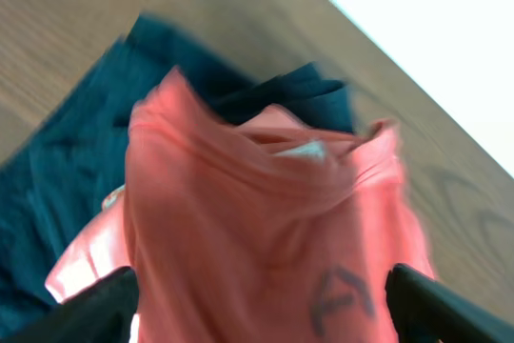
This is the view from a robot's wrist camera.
Q: Please say if the wrinkled cloth at (25, 212) is on the left or right of the tool.
a) left b) right
A: a
Q: What's the along-axis gap between the gripper tips and the wrinkled cloth at (25, 212)?
a) 14 centimetres b) 8 centimetres c) 4 centimetres d) 27 centimetres
A: a
